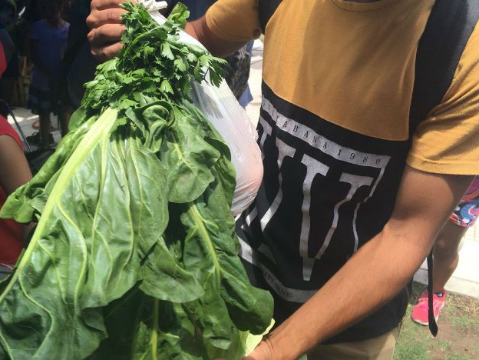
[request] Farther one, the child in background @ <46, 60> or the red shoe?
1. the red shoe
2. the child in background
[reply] 2
